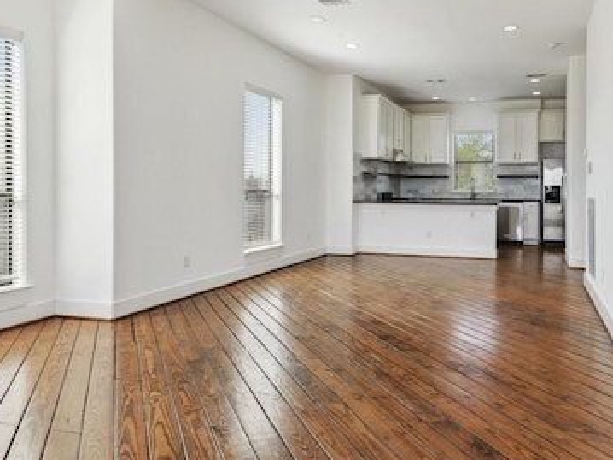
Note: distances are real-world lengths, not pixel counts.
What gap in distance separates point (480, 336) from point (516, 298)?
1.35 m

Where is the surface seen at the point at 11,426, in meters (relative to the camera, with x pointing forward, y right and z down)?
(2.53, -1.23, 0.83)

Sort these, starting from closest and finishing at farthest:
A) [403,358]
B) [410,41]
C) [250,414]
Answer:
[250,414] < [403,358] < [410,41]

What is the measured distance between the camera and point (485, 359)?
9.59ft

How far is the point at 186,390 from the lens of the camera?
2767mm

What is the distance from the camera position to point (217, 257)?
543cm

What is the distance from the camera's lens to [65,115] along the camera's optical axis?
434 centimetres

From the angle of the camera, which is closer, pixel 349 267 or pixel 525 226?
pixel 349 267

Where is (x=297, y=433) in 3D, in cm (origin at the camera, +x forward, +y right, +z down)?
(221, -1, 84)

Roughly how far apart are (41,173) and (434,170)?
7249 mm

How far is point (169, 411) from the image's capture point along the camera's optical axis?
99.7 inches

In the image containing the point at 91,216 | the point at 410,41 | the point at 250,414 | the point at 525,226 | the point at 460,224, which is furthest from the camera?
the point at 525,226

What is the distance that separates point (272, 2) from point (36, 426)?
12.4 feet

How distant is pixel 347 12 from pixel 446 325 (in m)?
3.16

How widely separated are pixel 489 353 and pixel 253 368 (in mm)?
1419

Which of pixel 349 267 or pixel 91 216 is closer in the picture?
pixel 91 216

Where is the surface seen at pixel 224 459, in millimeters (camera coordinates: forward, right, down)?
(2062, -281, 853)

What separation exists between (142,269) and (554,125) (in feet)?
24.7

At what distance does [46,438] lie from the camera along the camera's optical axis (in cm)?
237

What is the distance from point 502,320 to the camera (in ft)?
12.4

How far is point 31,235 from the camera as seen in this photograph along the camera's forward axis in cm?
433

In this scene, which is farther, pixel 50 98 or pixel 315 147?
pixel 315 147

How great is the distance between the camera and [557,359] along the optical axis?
2842 millimetres
